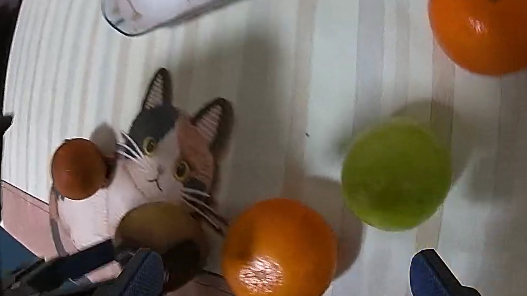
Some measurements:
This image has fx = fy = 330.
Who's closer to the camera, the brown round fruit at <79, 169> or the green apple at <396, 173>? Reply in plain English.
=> Closer: the green apple
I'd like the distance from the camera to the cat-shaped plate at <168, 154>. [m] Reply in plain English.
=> It's about 0.247 metres away.
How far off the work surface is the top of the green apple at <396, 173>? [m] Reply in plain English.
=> Its top is 0.052 metres up.
